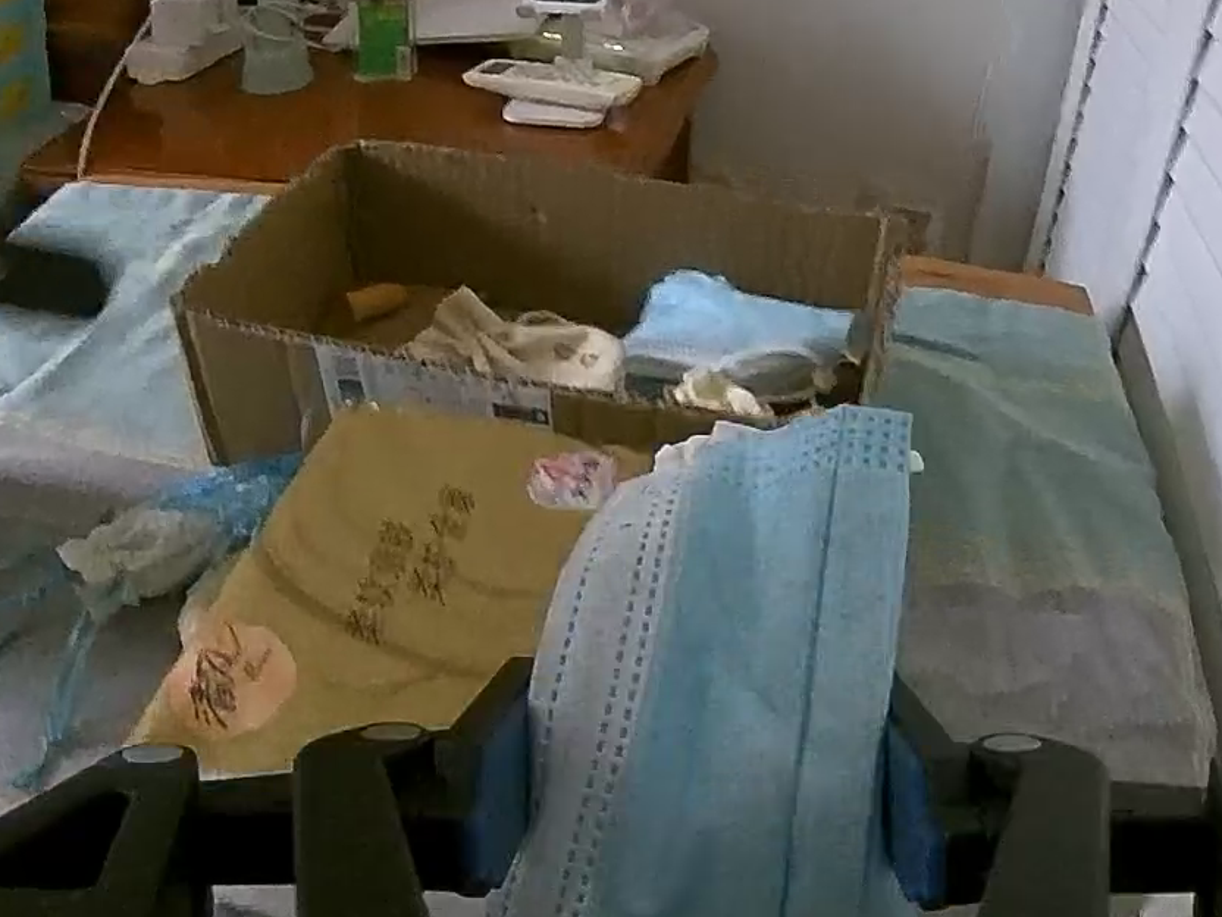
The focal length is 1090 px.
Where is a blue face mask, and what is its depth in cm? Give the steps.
Position in the image: (723, 619)
Edge pixels: (533, 701), (888, 695)
Size in the image = √((888 − 533)² + (701 − 695)²) = 355 px
Real size ≈ 3.9 cm
Distance = focal length × real size / size in the image = 1090 × 3.9 / 355 = 12.0 cm
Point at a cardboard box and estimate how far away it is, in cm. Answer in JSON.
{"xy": [542, 234], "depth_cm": 42.5}
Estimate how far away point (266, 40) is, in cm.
80.7
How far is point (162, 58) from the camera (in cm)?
83.1
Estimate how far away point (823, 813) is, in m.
0.109
